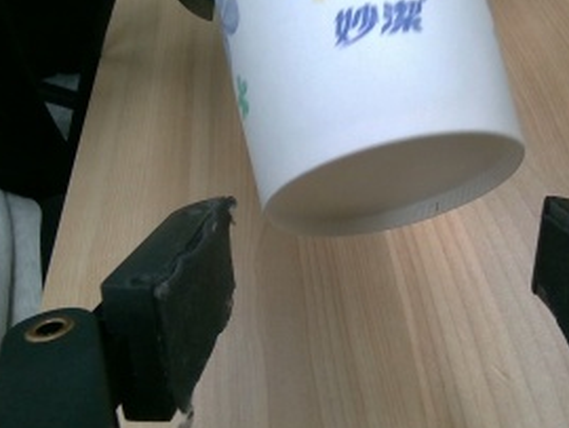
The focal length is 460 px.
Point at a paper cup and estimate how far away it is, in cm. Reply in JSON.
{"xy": [382, 133], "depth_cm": 8.1}
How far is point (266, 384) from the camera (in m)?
0.185
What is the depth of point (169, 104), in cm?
30.1
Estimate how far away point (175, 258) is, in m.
0.074
